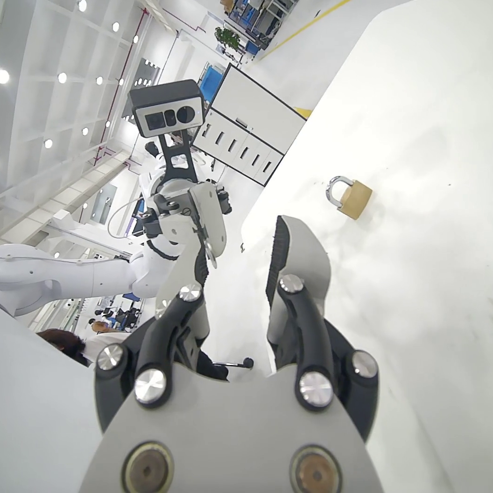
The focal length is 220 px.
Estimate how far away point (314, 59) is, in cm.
250.5
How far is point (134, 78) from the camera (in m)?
5.572
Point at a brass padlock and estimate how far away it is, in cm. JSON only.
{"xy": [354, 199], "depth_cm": 28.6}
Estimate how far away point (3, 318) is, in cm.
32.6
